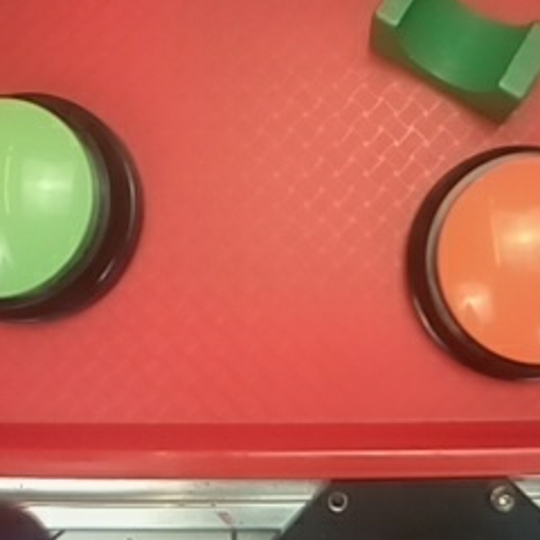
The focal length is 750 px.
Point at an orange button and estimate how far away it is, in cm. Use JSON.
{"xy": [536, 257], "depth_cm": 25.0}
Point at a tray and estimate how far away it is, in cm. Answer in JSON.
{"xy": [259, 385], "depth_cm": 28.1}
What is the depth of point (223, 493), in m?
0.280
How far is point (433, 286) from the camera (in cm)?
25.5
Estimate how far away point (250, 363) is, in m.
0.281
